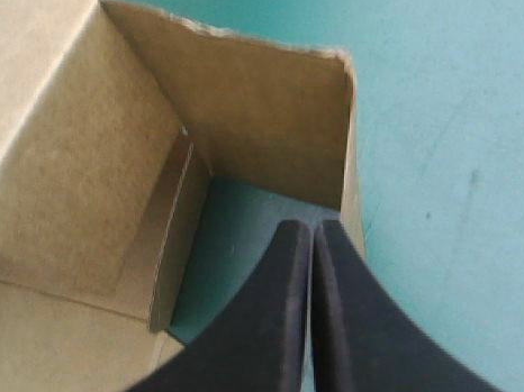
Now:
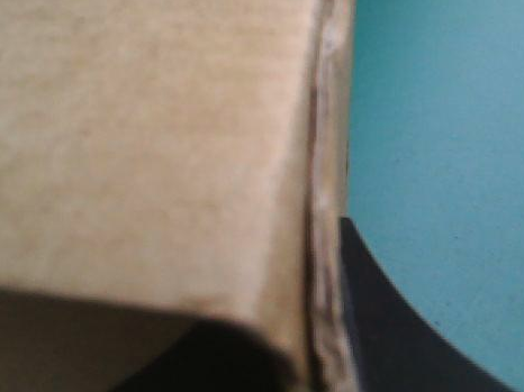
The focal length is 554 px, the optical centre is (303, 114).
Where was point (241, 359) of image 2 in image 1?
on the gripper
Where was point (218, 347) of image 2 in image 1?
on the gripper
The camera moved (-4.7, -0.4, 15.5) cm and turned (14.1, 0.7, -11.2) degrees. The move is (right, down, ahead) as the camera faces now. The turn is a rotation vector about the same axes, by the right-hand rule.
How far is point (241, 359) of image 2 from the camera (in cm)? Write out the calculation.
Match in image 1: it moves with the camera, so can't triangulate
Estimated depth ~ 7.0 cm
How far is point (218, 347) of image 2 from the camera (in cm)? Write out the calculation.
Match in image 1: it moves with the camera, so can't triangulate
Estimated depth ~ 7.2 cm
